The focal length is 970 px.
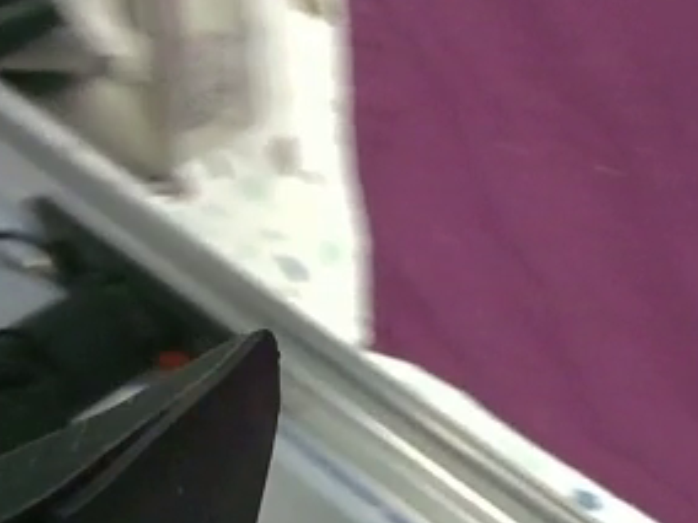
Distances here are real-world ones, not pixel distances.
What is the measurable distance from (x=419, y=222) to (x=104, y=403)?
26.5cm

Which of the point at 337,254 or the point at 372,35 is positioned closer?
the point at 372,35

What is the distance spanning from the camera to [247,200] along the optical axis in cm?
44.8

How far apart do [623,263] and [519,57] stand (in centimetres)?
7.0

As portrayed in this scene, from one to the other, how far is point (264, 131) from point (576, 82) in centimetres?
17.3

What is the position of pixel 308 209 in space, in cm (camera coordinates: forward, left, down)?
(41.5, 1.6, -2.2)

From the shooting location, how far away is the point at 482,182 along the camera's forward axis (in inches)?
12.44

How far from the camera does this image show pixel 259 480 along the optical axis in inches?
5.61

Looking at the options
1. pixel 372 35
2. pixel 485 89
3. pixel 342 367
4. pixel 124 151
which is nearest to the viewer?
pixel 485 89

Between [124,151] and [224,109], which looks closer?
[224,109]

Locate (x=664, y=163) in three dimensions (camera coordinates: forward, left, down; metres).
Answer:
(0.257, -0.087, -0.027)

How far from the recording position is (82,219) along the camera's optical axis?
59.7 cm

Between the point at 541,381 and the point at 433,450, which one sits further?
the point at 433,450

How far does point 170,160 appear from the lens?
0.38 metres

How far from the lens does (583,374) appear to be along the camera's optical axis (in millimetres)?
326

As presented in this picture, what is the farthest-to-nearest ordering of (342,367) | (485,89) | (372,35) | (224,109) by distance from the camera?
(342,367)
(224,109)
(372,35)
(485,89)

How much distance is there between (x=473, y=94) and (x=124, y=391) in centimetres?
32.6

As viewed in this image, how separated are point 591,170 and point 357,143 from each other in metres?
0.10

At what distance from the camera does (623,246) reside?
0.28 metres

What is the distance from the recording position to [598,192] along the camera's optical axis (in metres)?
0.28

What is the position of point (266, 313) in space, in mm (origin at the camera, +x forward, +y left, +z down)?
(492, 38, 25)

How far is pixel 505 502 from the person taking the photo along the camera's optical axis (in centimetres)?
42.0
